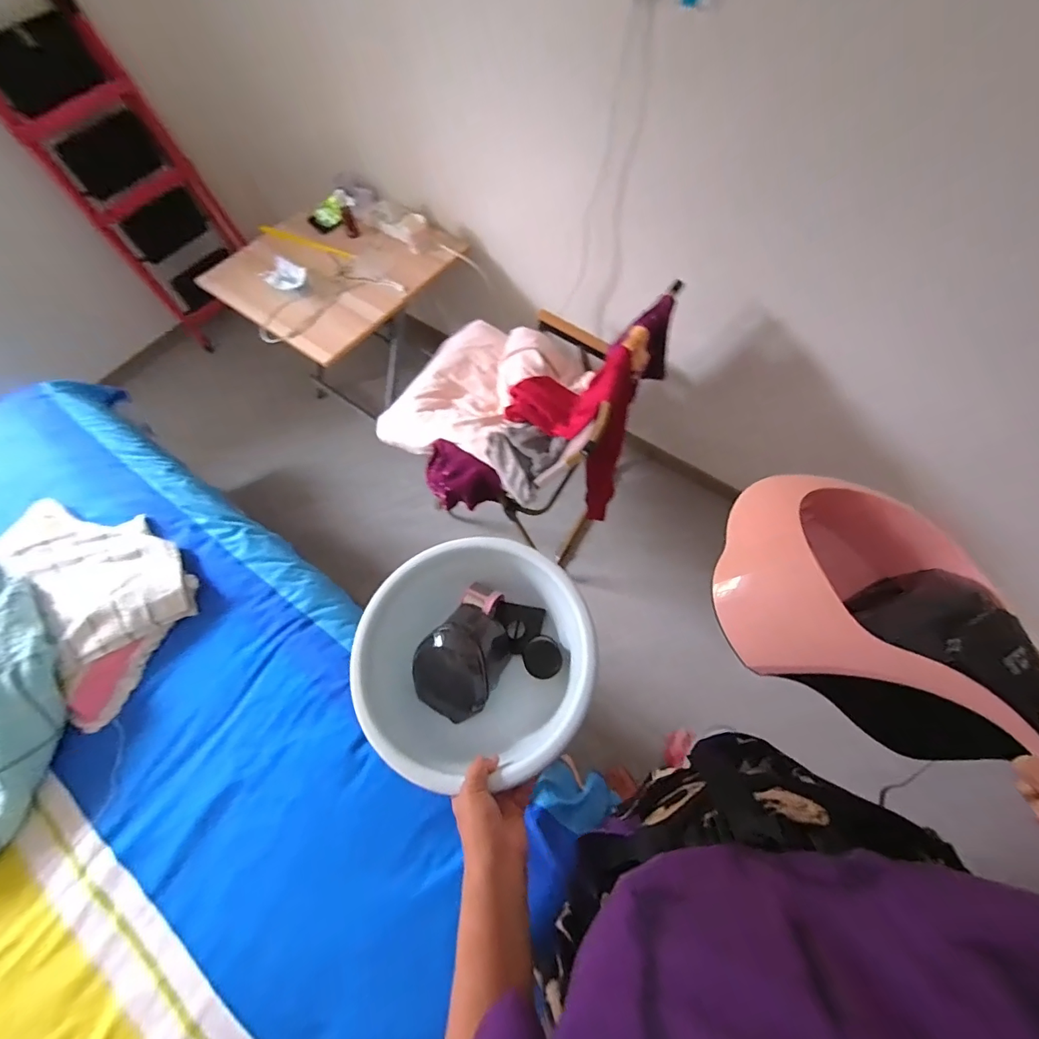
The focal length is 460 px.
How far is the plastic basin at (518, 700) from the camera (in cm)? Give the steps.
Edges: (455, 539), (455, 794)
Real size ≈ 32.9 cm
Size in the image = 794 − 539 = 255 px
Distance from the camera = focal length × real size ÷ size in the image = 460 × 32.9 ÷ 255 = 59.3 cm
